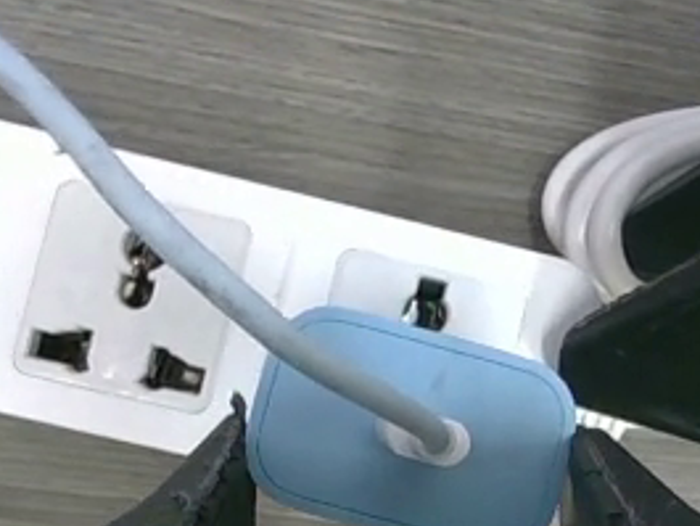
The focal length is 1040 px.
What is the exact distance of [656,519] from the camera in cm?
10.1

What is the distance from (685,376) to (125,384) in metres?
0.114

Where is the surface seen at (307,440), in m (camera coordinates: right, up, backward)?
(-0.005, -0.023, -0.135)

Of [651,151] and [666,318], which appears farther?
[651,151]

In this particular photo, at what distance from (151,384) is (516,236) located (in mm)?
85

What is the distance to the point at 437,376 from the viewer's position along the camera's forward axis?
0.449ft

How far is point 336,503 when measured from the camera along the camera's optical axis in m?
0.133

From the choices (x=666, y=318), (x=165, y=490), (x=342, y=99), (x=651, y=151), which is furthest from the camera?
(x=342, y=99)

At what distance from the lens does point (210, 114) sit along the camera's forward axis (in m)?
0.228

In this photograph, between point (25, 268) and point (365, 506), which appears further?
point (25, 268)

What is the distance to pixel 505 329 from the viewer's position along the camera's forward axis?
226mm

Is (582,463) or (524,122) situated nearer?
(582,463)

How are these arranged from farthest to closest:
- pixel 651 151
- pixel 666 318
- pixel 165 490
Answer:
pixel 651 151, pixel 666 318, pixel 165 490

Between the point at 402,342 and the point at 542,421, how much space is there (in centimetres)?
2.1

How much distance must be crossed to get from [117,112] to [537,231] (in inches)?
3.71

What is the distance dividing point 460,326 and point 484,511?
0.309 feet

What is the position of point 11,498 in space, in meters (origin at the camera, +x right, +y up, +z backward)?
(-0.067, -0.047, -0.211)

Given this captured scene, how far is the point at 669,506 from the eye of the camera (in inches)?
4.19

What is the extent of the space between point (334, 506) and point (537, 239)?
0.113 m

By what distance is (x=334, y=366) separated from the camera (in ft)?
0.425

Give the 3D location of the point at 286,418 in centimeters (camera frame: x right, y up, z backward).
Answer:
(-0.8, -2.0, -13.6)

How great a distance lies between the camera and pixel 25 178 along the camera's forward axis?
22.2cm

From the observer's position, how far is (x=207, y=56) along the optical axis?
0.755 ft
